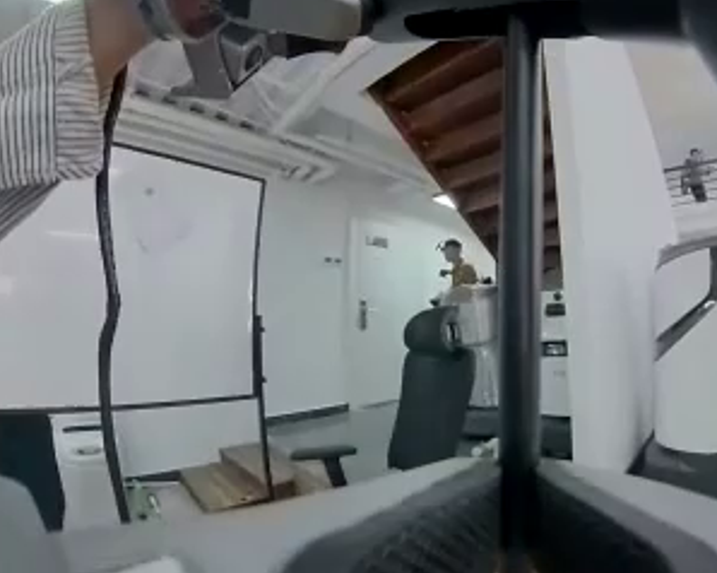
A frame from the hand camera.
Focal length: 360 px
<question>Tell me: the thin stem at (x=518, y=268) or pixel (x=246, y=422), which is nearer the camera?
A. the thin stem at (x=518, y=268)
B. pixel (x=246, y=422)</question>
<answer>A</answer>
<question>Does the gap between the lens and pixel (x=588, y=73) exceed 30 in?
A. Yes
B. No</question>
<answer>A</answer>
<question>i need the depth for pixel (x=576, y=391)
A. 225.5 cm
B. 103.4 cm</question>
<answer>B</answer>
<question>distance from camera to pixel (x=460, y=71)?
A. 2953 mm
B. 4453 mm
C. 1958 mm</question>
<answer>C</answer>
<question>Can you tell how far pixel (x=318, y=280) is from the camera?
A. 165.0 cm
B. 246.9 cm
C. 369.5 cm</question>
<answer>C</answer>
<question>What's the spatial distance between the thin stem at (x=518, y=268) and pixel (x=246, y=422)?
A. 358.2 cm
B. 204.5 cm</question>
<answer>A</answer>
